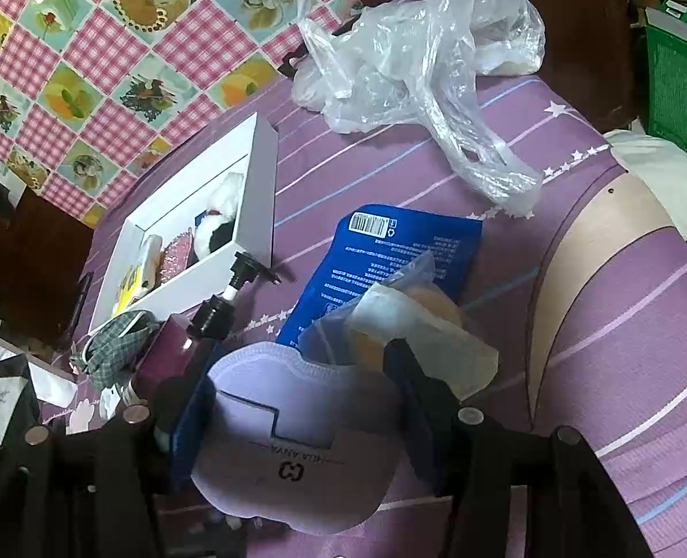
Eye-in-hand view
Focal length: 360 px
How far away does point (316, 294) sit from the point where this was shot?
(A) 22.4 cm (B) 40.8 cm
A
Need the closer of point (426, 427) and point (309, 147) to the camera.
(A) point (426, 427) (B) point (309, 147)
A
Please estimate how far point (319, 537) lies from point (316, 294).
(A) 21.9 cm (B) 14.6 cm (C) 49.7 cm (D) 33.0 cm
B
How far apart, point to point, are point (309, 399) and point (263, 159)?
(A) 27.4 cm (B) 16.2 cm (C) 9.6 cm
A
